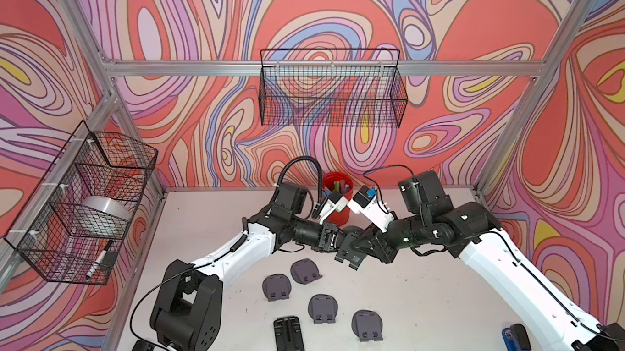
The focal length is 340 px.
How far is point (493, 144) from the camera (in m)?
1.129
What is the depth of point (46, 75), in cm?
73.1
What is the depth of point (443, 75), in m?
0.960
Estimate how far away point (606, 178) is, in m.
0.738
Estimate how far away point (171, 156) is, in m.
1.160
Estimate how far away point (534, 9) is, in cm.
82.4
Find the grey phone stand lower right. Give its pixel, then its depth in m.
(367, 325), 0.894 m
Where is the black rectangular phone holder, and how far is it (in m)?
(289, 340), 0.854 m
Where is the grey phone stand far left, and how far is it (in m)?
(277, 287), 0.969 m
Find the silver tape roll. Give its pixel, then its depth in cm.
(96, 216), 70.8 cm
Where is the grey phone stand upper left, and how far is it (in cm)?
(304, 271), 99.8 cm
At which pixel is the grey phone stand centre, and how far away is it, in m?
(323, 309), 0.924 m
